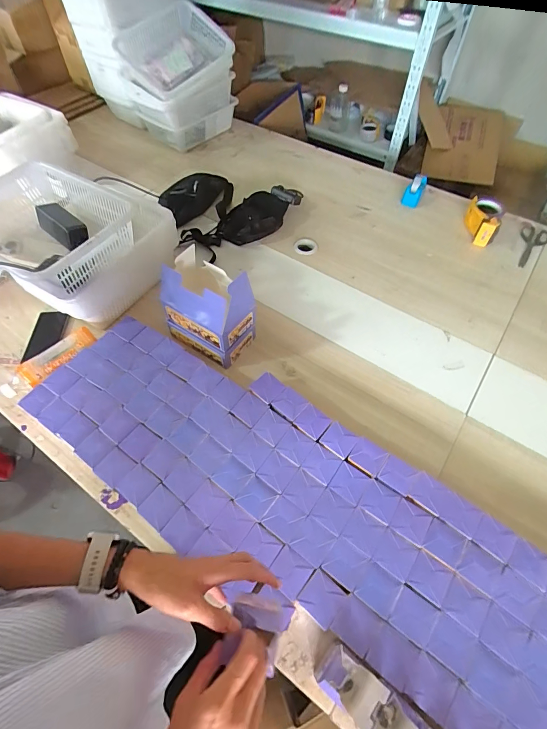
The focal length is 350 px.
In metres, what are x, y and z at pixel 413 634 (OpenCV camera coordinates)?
(0.210, 0.408, 0.535)

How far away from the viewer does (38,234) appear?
0.82 m

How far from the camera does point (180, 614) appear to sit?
36.4 centimetres

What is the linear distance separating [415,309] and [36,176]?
39.51 inches

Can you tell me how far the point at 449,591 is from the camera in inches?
22.26

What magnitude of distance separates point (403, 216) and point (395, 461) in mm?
899

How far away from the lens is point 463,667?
0.52 meters

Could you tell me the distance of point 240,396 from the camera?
2.486ft

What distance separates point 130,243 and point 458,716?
1011mm

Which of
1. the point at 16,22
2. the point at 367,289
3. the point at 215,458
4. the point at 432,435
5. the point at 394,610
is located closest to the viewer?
the point at 394,610

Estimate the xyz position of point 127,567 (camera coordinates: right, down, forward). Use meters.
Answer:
(-0.154, 0.214, 0.374)

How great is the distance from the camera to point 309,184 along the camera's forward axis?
1253 mm

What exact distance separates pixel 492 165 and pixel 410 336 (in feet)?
4.70

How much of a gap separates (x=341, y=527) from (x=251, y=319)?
1.564ft

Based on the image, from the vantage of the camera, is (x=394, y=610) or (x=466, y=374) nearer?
(x=394, y=610)

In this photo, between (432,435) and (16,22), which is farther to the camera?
(16,22)

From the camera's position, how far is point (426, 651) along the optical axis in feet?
1.72

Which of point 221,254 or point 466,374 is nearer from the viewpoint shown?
point 466,374

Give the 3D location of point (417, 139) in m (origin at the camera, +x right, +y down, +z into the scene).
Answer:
(0.817, -1.277, 2.011)

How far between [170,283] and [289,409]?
1.227 ft

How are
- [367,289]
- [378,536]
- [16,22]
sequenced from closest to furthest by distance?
[378,536] < [367,289] < [16,22]

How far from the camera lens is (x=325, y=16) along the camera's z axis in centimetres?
152.4

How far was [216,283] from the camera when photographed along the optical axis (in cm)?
81.9
